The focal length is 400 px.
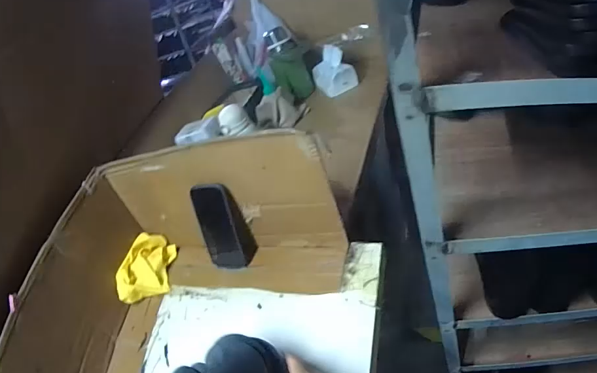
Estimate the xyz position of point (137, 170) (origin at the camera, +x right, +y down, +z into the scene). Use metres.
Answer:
(-0.327, -0.036, 0.762)

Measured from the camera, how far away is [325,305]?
0.640 m

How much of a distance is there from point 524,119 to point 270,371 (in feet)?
2.049

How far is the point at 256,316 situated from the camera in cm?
67.8

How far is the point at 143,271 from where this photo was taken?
2.684 feet

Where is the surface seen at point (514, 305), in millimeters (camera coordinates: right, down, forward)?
(383, 219, 629)

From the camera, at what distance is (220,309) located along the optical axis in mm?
720

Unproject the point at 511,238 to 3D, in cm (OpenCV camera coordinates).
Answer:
(28.2, 6.9, 48.0)

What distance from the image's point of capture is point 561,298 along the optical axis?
597mm

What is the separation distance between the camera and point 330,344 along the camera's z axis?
57.9 centimetres

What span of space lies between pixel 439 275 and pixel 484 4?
44.7 cm

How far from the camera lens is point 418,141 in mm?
406

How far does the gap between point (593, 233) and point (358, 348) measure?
1.248 feet

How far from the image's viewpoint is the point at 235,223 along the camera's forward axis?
0.718m

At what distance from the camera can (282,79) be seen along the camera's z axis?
1.213 metres

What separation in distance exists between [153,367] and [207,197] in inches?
13.55

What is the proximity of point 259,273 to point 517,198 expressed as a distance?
0.480 meters
